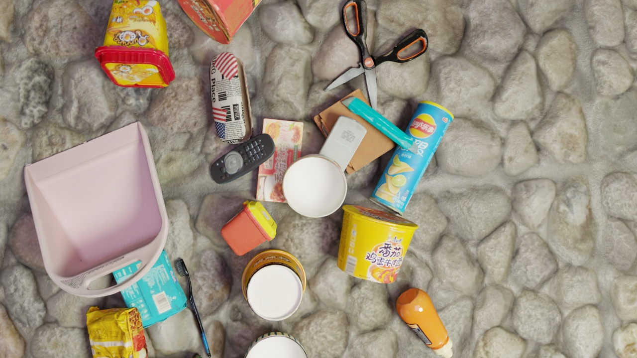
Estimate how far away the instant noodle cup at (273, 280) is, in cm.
79.9
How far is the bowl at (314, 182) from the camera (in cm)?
81.3
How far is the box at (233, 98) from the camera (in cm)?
81.6
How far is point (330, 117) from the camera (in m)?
0.848
